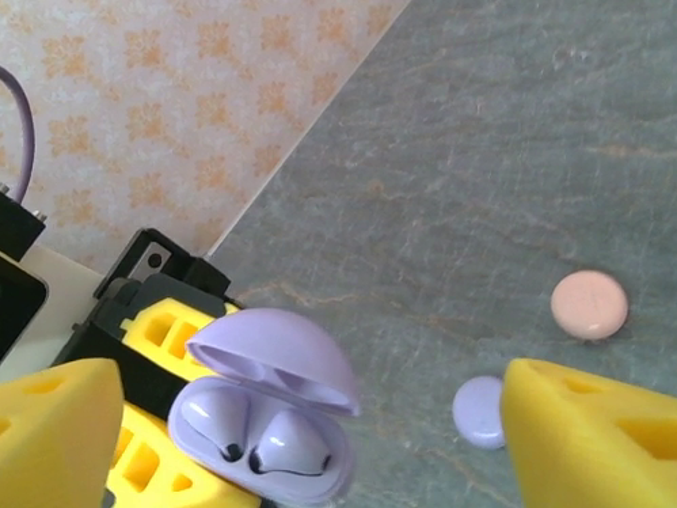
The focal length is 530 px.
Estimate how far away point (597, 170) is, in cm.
44.1
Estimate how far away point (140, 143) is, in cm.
70.1
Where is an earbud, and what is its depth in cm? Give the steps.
Location: (293, 446)
Edges: (262, 434), (323, 471)
Apparent span = sqrt((323 - 262)^2 + (471 - 434)^2) = 71 px
True span ≈ 1.7 cm
Distance = focal length * true span / apparent span = 530 * 1.7 / 71 = 12.7 cm
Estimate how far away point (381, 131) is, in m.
0.64
